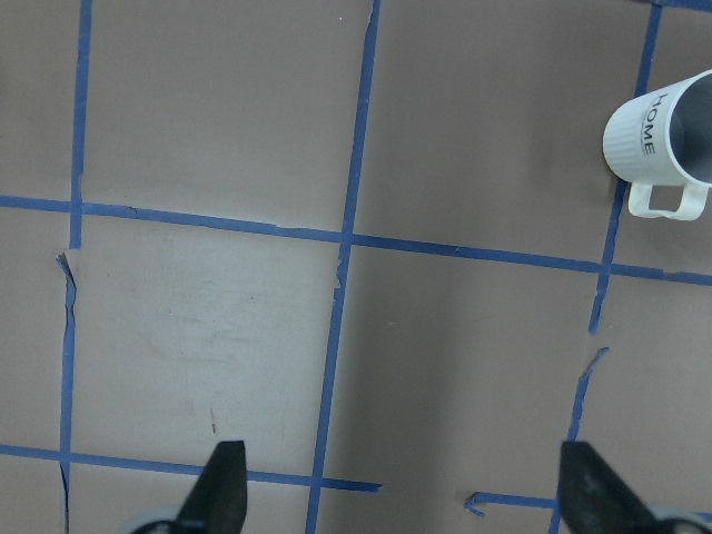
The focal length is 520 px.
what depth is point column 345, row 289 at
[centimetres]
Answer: Roughly 47.3cm.
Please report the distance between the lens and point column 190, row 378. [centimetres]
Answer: Roughly 48.2cm.
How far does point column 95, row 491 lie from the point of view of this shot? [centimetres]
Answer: Roughly 49.7cm.
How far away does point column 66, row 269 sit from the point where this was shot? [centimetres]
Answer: Roughly 46.4cm.
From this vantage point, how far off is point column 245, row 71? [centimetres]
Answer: Roughly 44.2cm.
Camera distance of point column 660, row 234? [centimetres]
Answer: Roughly 47.4cm.
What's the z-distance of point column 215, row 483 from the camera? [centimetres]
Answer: Roughly 12.1cm.
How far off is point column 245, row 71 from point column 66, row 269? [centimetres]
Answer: Roughly 23.8cm.
